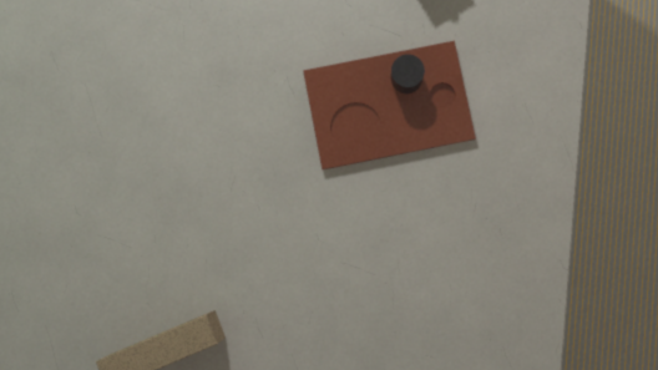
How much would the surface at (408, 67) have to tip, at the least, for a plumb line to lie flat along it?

90°

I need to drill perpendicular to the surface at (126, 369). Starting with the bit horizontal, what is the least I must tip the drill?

90°

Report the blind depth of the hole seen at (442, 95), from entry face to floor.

6 millimetres

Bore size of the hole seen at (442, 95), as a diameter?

26 millimetres

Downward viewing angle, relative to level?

84°

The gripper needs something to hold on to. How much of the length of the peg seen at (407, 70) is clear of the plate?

33 millimetres

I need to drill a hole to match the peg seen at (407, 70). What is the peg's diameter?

32 millimetres

